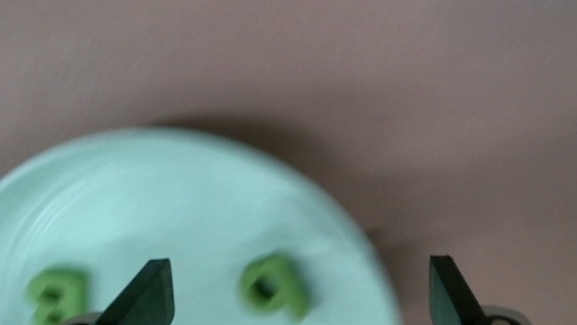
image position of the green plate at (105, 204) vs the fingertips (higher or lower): higher
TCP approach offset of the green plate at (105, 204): 3.3 centimetres
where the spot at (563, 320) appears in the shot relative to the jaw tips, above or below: below
